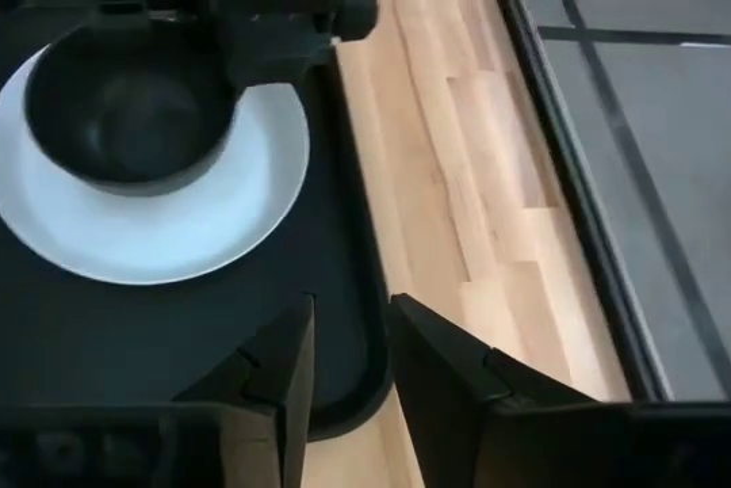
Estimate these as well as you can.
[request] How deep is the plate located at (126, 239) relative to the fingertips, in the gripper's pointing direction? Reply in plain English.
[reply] Along the tool axis, the plate sits beyond the tool tip by 23.7 cm.
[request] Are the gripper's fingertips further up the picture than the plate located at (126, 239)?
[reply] No.
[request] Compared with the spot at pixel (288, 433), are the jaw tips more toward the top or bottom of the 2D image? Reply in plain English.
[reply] The jaw tips are closer to the top edge than the spot at pixel (288, 433).
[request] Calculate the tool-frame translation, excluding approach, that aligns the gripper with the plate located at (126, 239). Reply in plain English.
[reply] The alignment correction needed for the plate located at (126, 239) in the tool frame is 16.6 cm left and 6.6 cm down.
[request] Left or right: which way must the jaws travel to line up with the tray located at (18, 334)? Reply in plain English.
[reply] Relative to my fingers, the tray located at (18, 334) is on my left.
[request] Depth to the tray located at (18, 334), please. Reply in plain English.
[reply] The distance from the camera to the tray located at (18, 334) comes out to 32.6 cm.
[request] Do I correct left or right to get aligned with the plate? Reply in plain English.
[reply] The lateral correction needed for the plate is to the left.
